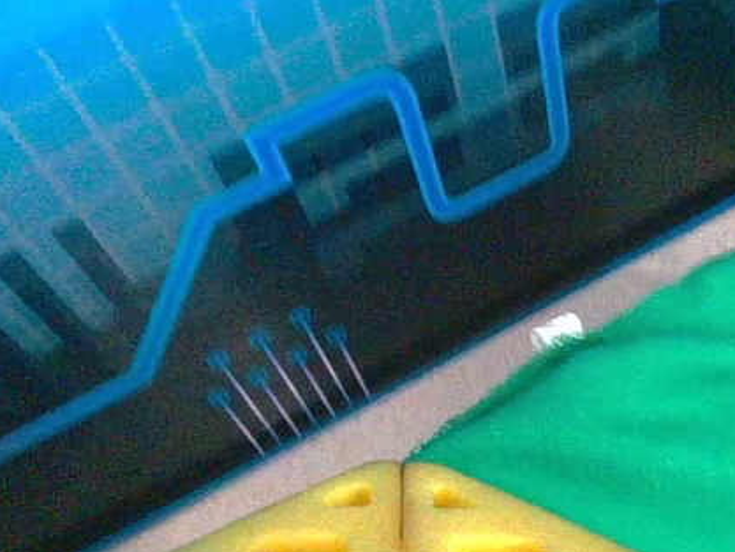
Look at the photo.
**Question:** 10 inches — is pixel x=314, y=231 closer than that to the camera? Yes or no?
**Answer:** No.

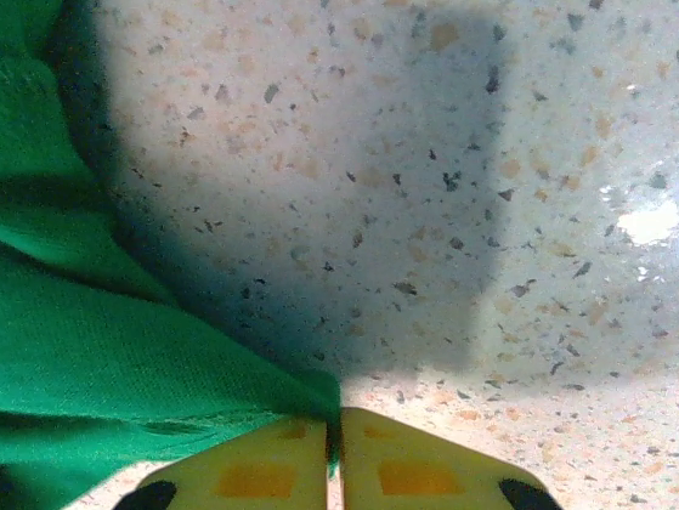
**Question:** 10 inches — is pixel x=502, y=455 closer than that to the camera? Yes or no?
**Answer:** Yes.

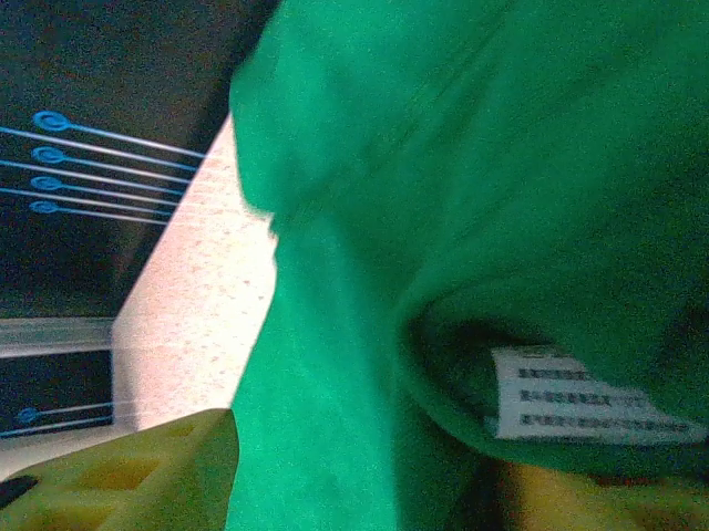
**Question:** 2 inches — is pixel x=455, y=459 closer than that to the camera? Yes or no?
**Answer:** No.

